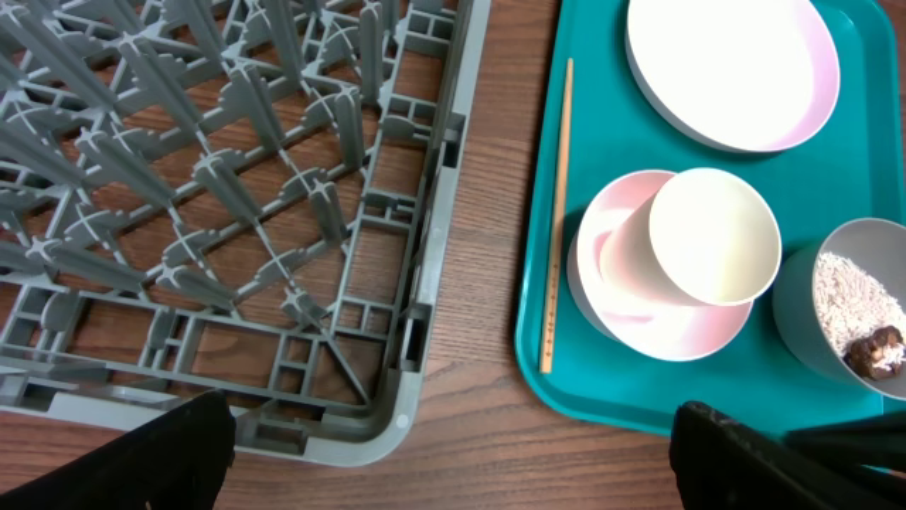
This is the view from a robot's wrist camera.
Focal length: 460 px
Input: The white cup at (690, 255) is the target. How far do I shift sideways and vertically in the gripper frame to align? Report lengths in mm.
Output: It's 123mm right and 33mm down.
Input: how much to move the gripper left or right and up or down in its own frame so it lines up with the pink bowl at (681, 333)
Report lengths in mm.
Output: It's 142mm right and 97mm down.
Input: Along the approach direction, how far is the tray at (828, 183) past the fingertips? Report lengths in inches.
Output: Approx. 11.5in.
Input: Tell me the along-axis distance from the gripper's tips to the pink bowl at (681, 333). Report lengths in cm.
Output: 16.5cm.
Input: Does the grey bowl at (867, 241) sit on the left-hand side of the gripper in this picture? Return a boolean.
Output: false
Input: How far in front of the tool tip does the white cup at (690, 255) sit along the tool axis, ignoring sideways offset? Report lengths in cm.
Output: Approx. 14.4cm.
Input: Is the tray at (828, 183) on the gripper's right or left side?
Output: Going by the photo, right.
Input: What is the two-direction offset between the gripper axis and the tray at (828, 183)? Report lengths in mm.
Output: Move 308mm right and 39mm down.
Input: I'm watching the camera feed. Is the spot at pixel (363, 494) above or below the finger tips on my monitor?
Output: In the photo, the spot at pixel (363, 494) is below the finger tips.
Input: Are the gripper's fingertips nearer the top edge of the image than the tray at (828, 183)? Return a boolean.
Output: False.
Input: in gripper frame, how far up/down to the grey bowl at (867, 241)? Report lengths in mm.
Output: You'd move 63mm down.
